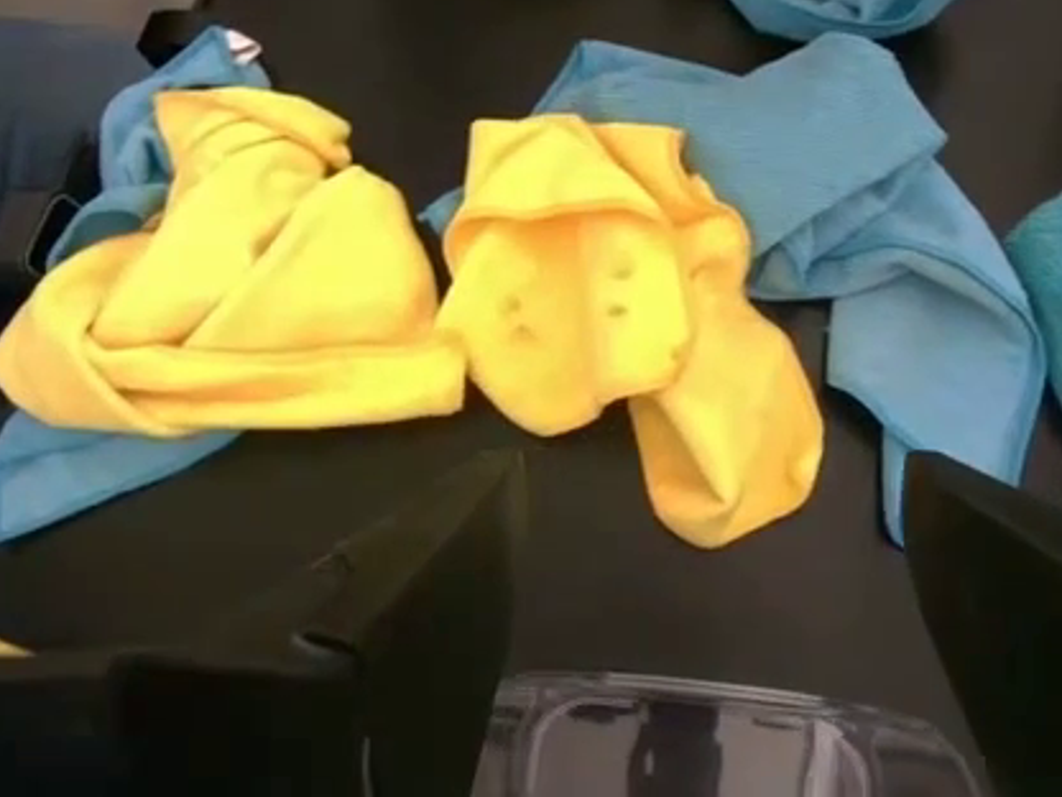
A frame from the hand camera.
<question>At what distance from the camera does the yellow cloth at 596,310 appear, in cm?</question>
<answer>That's 36.8 centimetres.</answer>
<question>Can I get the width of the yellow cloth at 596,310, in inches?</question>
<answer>roughly 5.5 inches</answer>
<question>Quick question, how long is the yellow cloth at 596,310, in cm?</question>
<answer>Roughly 23.3 centimetres at its longest.</answer>
